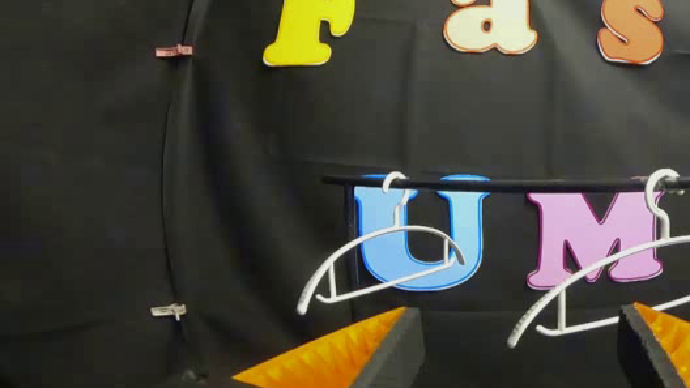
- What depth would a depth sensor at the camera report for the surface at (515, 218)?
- 36.8 in
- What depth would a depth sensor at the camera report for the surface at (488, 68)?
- 36.5 in
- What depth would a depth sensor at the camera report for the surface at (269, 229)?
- 42.0 in
